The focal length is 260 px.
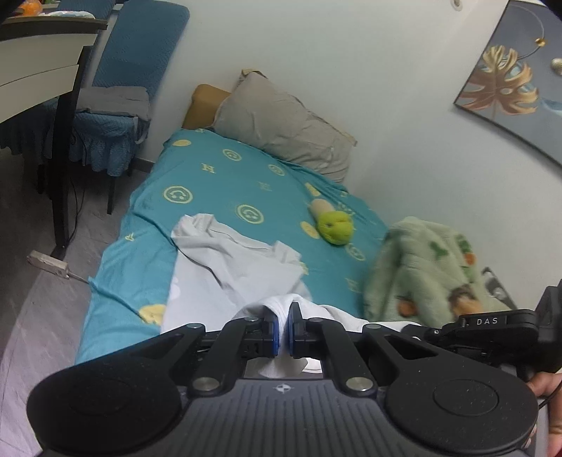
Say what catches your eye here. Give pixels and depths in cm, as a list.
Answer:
- pillow [281,123]: 109.4 cm

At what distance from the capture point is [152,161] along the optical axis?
1.280 metres

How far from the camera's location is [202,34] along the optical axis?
0.910m

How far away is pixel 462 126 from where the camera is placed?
99.4 cm

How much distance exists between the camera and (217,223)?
1.896 ft

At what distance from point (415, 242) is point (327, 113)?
1040mm

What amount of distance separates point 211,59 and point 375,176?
1171 mm

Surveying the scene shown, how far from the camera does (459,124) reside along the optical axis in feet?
3.313

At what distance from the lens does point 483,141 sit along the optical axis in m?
0.880

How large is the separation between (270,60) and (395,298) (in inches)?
47.05

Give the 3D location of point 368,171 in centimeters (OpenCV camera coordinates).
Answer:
(53.9, -46.5, 158.6)

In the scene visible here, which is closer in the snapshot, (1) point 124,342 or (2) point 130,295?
(1) point 124,342

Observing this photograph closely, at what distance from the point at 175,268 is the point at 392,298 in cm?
46.3

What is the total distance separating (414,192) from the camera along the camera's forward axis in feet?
4.067

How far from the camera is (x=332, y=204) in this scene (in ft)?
3.681

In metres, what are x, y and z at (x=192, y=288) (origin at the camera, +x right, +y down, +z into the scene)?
(-0.158, 0.076, 0.425)

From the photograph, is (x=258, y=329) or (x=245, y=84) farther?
(x=245, y=84)

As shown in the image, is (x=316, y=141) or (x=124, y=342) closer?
(x=124, y=342)
